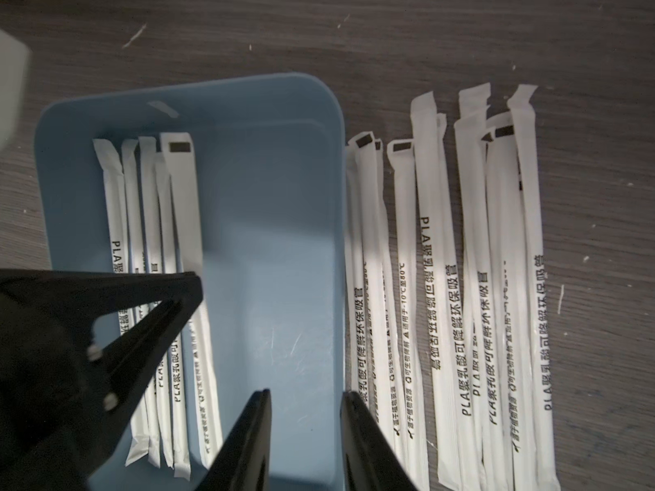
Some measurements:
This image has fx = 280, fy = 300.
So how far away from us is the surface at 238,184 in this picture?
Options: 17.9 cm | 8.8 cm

17.9 cm

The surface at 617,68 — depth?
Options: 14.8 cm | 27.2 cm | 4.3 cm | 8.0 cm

14.8 cm

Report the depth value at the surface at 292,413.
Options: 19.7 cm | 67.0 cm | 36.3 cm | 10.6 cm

19.7 cm

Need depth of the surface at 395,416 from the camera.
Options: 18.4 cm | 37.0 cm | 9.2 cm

18.4 cm

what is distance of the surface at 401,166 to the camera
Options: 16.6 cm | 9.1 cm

16.6 cm

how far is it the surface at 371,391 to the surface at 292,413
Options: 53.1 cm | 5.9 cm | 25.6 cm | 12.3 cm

5.9 cm

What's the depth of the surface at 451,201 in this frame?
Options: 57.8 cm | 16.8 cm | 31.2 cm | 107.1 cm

16.8 cm

